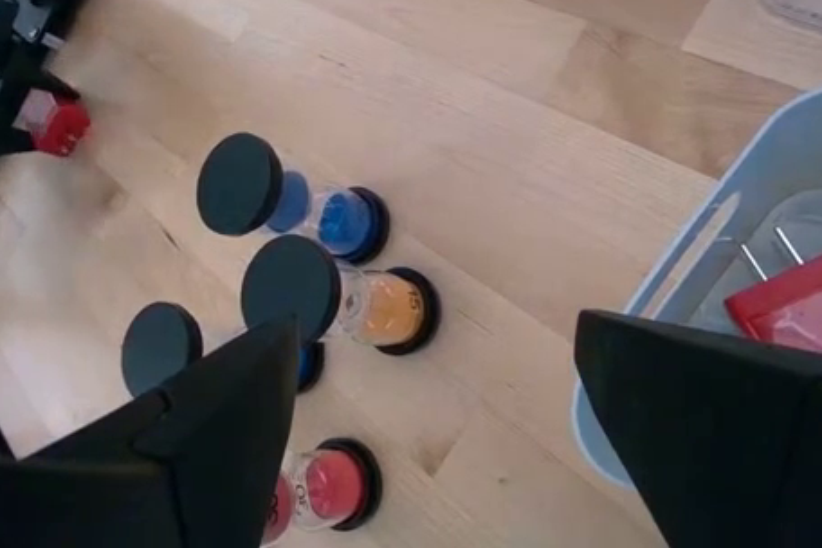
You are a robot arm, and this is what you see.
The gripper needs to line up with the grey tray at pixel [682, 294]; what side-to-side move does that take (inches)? right 3.9 inches
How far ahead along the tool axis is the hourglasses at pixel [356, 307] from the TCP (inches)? approximately 5.0 inches
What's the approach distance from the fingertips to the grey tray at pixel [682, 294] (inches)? approximately 4.0 inches
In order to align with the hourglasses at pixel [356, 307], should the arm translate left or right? left
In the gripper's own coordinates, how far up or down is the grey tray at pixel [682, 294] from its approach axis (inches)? down 1.6 inches
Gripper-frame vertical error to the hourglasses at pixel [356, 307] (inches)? down 2.3 inches
